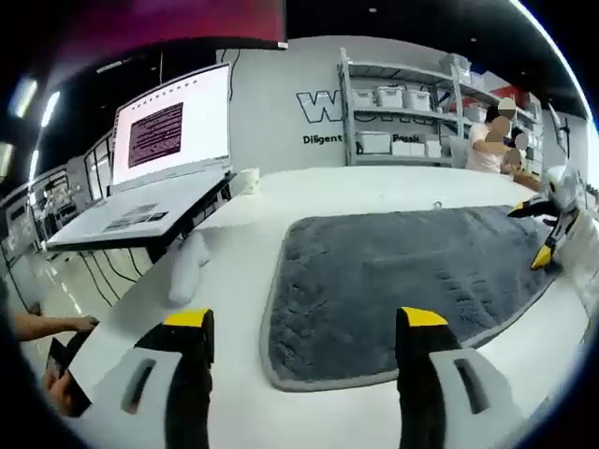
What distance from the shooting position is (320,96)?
2342 millimetres

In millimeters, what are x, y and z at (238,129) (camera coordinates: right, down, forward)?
(-924, -1342, 2495)

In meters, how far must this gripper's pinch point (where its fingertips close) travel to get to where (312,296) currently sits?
0.090

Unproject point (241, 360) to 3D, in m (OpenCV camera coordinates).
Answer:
(-0.054, 0.122, 0.139)

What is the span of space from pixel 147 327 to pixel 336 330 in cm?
22.2

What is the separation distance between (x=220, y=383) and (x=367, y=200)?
49.6 centimetres

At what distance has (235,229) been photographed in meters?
0.407

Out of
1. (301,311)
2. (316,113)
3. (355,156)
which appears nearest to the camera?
(301,311)

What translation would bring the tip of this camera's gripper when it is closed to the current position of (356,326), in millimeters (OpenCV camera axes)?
(52, 46, 39)

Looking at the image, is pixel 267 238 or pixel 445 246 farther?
pixel 267 238

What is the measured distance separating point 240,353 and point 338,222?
29.0 centimetres

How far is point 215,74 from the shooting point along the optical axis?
0.990 feet

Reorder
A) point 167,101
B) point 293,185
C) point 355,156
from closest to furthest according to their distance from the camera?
point 167,101 < point 293,185 < point 355,156

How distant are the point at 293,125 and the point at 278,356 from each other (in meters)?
2.814

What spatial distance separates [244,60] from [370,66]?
1754 millimetres

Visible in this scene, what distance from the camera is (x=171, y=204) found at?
17.8 centimetres

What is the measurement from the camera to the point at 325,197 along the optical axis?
1.810ft

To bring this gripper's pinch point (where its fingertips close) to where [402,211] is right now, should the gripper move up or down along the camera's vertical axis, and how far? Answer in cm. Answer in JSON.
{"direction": "up", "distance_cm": 7.7}

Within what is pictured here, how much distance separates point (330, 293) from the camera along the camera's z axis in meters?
0.210

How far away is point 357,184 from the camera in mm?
664

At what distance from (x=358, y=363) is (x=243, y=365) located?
9.8 cm

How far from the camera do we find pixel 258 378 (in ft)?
0.403

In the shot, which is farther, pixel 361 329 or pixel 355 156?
pixel 355 156

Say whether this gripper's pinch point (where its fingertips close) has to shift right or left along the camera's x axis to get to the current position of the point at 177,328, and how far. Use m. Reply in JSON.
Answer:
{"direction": "left", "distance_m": 0.061}

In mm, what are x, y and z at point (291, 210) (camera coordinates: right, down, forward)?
(-28, -34, 488)

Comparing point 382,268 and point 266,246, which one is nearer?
point 382,268

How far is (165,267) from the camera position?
0.284 metres
